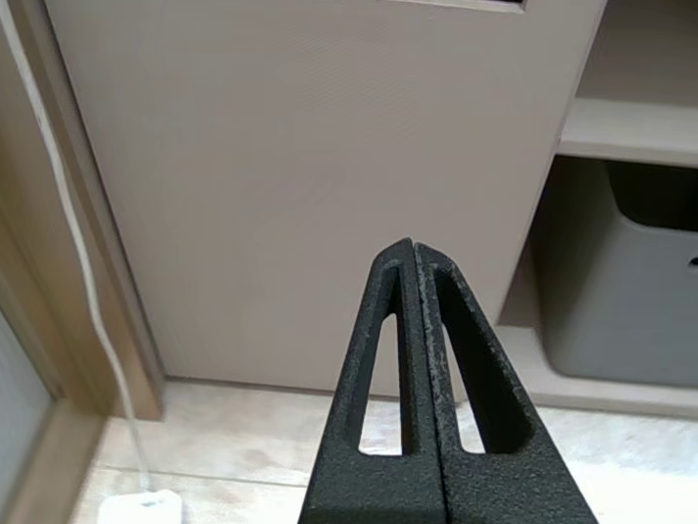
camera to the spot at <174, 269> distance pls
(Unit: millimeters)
approx. 693 mm
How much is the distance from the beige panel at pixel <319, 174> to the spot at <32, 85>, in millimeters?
approx. 235 mm
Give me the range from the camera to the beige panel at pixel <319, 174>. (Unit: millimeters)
approx. 575 mm
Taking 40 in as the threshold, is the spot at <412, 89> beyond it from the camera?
no
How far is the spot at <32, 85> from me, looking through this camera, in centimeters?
approx. 44.7 cm
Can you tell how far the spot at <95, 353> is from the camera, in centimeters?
approx. 72.3 cm
